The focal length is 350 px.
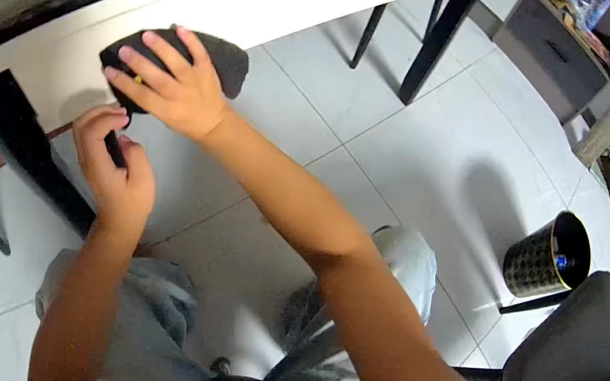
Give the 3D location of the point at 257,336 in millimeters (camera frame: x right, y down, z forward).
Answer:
(-100, 356, 802)

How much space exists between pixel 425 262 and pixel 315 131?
671 millimetres

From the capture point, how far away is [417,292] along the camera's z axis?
491 mm

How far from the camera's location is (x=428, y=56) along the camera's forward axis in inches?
40.49

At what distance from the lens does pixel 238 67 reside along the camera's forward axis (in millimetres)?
360

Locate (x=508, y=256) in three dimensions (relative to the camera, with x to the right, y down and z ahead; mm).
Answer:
(737, 257, 1102)

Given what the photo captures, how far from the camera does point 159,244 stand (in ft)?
2.784

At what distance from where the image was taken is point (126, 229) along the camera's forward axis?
30.4 centimetres

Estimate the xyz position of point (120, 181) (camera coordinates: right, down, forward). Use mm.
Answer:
(-158, -5, 276)

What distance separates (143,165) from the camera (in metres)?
0.289

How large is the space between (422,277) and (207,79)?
39.6 cm

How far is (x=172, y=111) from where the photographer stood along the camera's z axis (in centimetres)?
32.1

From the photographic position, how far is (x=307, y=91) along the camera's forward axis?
3.797ft

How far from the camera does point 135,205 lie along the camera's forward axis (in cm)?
29.5
